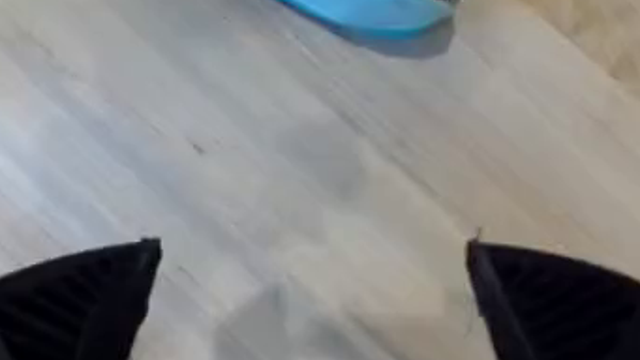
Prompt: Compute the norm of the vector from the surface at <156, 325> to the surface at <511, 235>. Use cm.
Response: 22.8 cm

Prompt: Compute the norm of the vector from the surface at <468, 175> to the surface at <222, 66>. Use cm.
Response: 17.2 cm

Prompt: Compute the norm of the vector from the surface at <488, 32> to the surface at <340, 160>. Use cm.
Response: 12.7 cm

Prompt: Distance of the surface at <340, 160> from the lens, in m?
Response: 0.437 m

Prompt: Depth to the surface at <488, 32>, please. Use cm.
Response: 44.8 cm

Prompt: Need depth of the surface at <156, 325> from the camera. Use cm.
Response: 42.3 cm

